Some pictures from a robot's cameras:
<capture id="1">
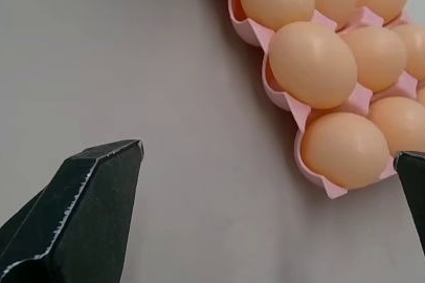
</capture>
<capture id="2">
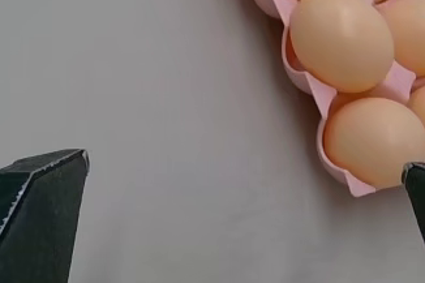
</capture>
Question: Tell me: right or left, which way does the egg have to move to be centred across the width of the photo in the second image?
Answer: Left.

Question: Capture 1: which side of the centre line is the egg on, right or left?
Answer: Right.

